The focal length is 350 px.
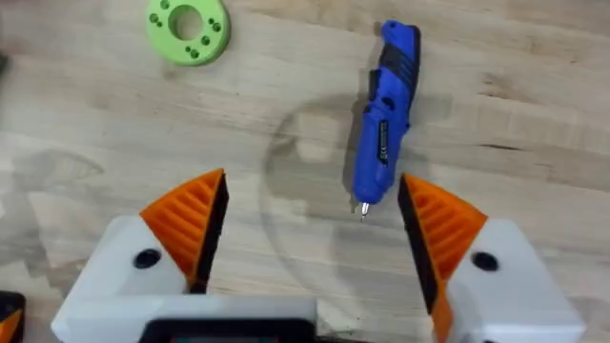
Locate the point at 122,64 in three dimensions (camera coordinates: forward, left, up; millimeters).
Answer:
(405, 217, 119)

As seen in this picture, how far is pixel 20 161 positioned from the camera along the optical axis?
16.41 inches

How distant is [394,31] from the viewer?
375mm

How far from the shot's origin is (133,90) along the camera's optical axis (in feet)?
1.342

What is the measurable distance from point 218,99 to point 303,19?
13.6 centimetres

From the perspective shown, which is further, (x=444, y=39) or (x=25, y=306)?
(x=25, y=306)

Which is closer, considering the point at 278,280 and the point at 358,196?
the point at 358,196

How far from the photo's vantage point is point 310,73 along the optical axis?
1.349 feet

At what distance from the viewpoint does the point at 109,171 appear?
0.420m

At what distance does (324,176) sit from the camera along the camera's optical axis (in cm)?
42.7

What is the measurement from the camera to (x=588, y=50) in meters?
0.415

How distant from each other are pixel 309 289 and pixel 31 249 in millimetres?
348

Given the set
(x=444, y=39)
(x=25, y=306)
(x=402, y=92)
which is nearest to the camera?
(x=402, y=92)

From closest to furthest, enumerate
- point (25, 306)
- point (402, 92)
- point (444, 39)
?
1. point (402, 92)
2. point (444, 39)
3. point (25, 306)

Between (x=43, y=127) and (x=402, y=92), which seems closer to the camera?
(x=402, y=92)

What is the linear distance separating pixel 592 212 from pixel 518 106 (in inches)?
6.67

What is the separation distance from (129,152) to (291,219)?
211 millimetres

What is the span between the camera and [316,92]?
0.414 m

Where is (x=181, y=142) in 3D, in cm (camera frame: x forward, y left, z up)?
(41.8, 15.3, 2.8)

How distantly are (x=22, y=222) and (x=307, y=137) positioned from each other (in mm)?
364

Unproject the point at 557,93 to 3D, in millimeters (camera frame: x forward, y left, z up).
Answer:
(420, -299, 87)

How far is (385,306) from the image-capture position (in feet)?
1.472

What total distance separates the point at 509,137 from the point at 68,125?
0.531 m
